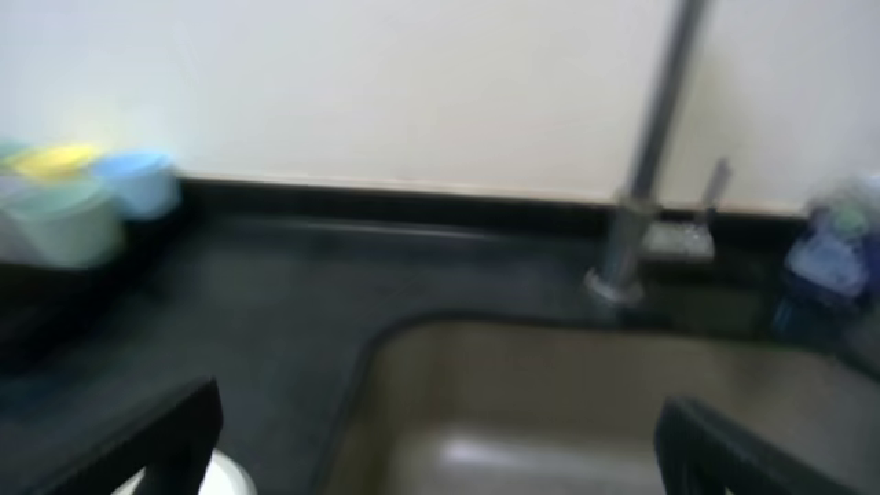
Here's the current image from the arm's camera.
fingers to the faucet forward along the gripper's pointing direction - 293 mm
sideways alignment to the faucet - right: 160 mm
